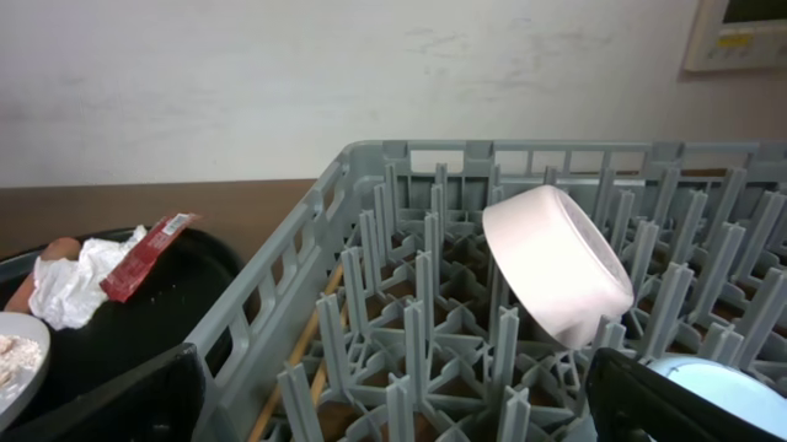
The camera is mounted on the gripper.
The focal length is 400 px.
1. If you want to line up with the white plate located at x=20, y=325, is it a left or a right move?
Left, that's it.
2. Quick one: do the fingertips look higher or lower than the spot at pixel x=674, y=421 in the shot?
In the shot, the fingertips appear higher than the spot at pixel x=674, y=421.
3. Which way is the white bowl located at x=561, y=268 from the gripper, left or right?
I'd say right.
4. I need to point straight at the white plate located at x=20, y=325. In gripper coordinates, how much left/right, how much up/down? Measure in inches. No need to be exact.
Move 13 inches left and 6 inches down.
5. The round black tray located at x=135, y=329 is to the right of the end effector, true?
No
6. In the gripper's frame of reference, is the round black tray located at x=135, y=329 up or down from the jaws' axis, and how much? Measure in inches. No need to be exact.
The gripper should go 7 inches down.
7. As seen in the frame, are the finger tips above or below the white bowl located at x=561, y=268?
The finger tips appear below the white bowl located at x=561, y=268 in the frame.
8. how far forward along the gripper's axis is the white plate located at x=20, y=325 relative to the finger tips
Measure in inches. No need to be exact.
8 inches more.
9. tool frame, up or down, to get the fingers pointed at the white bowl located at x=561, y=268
You'd move down.
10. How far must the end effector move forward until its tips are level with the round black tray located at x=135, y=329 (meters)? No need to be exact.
Approximately 0.21 meters.
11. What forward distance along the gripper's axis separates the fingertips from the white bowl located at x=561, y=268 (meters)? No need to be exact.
The white bowl located at x=561, y=268 is 0.14 meters ahead.
